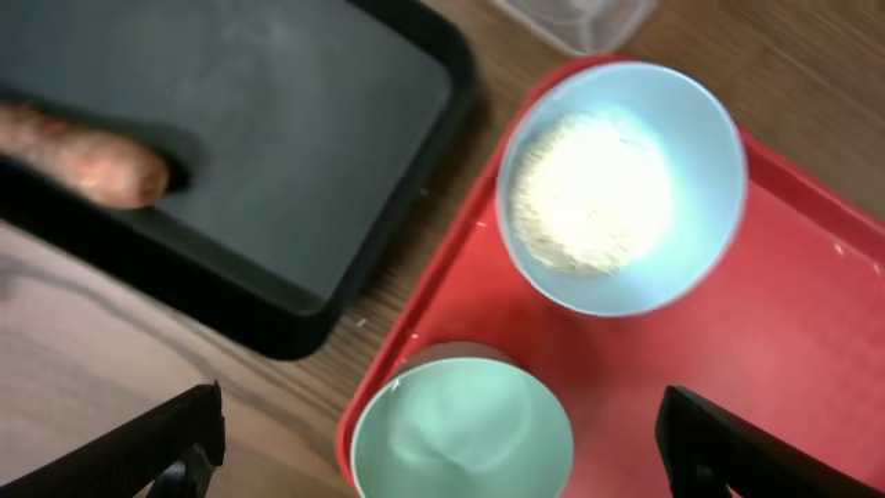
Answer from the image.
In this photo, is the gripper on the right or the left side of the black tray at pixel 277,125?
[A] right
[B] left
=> A
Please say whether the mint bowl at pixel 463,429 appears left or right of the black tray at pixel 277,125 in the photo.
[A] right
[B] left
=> A
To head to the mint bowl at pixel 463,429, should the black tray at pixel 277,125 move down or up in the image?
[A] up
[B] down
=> B
